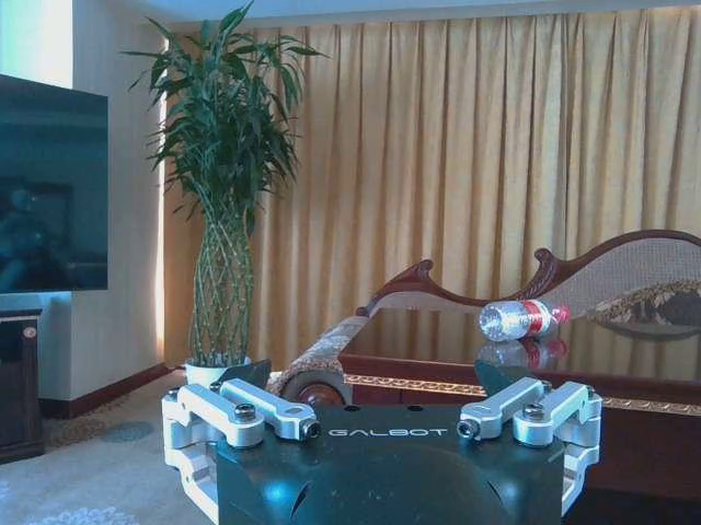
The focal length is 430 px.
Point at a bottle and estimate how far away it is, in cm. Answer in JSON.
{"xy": [520, 319], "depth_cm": 69.9}
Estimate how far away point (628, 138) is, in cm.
248.3
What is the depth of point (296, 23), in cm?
272.0
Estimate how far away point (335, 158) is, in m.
2.757
